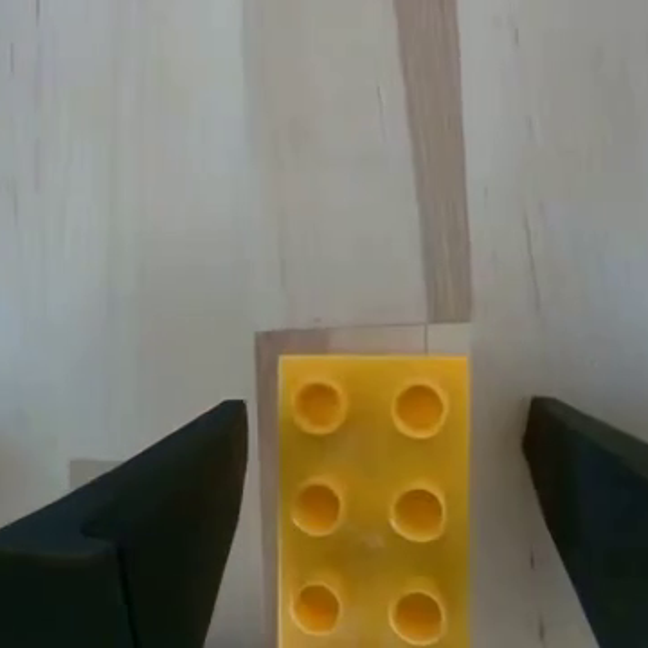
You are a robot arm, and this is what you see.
**How far is the yellow brick from where the fingertips are, in m? Number only.**
0.029

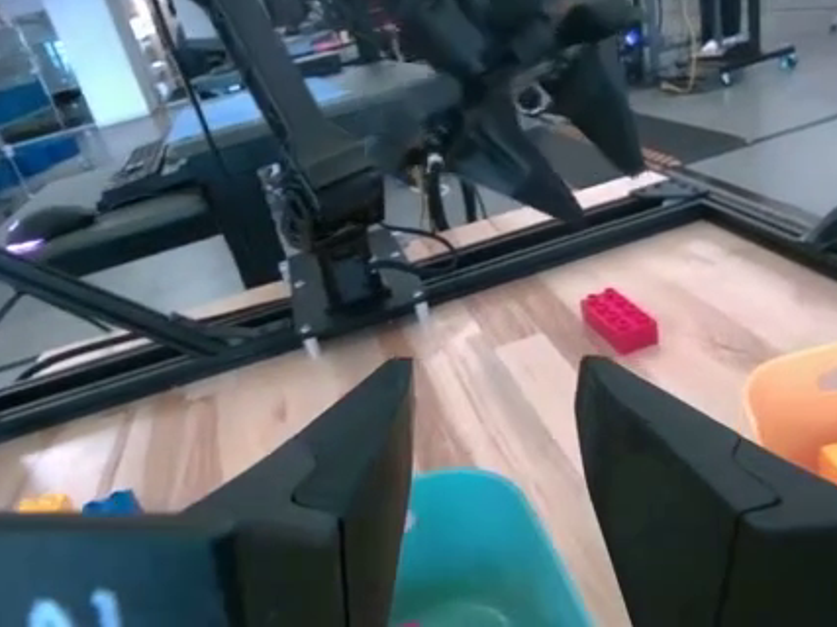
**How far is the red block from where the fingertips are, in m? Number only.**
0.394

